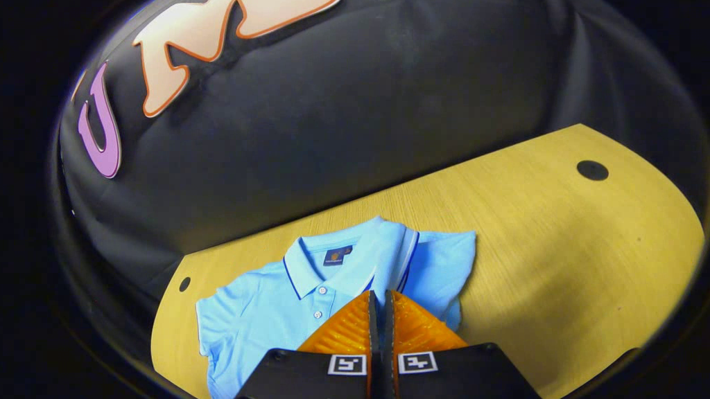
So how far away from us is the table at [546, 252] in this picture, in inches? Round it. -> It's 6 inches away.
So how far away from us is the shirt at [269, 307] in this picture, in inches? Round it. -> It's 10 inches away.
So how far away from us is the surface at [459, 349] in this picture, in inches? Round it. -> It's 2 inches away.
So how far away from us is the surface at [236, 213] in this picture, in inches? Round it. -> It's 15 inches away.
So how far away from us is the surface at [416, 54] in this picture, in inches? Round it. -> It's 9 inches away.
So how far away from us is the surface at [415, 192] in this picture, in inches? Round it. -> It's 13 inches away.
